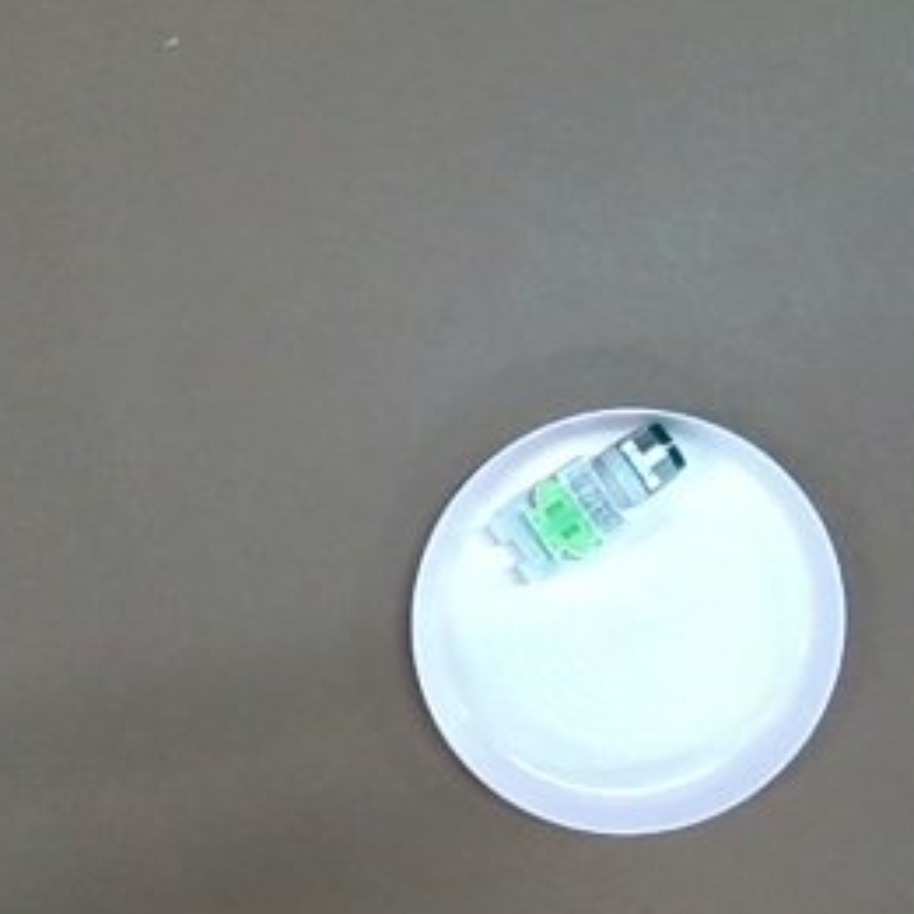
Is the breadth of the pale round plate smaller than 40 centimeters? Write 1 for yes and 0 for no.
1
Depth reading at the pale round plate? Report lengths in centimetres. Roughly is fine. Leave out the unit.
60
